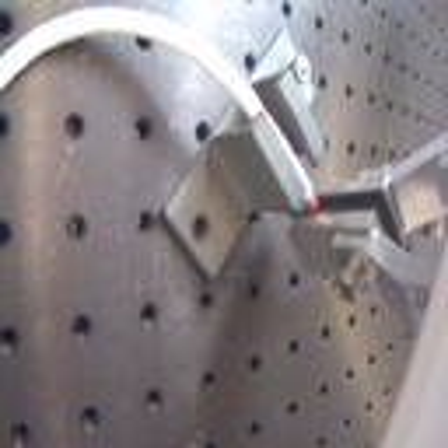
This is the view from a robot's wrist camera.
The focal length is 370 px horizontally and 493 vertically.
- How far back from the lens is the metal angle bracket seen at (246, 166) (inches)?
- 5.1 in.
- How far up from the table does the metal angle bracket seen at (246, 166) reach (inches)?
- 1.1 in.
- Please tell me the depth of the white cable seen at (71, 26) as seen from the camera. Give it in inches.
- 3.8 in.
